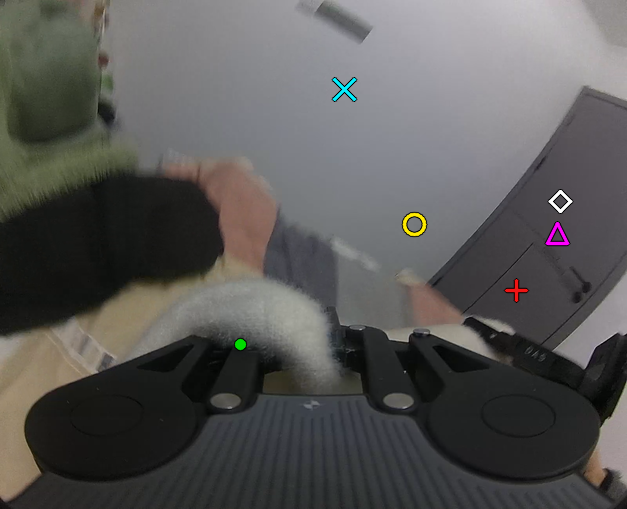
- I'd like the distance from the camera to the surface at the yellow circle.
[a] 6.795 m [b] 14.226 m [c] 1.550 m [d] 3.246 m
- [c] 1.550 m
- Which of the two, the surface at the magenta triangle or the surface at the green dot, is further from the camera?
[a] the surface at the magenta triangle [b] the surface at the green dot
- [a] the surface at the magenta triangle
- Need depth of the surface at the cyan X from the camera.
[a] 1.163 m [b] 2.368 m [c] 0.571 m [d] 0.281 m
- [a] 1.163 m
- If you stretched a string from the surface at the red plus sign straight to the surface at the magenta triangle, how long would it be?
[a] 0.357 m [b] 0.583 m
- [a] 0.357 m
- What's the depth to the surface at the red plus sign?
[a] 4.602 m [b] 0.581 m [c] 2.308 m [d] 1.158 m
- [d] 1.158 m
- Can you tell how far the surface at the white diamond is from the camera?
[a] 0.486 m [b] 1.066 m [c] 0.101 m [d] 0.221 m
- [b] 1.066 m
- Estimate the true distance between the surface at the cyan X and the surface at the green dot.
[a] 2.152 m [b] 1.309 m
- [b] 1.309 m
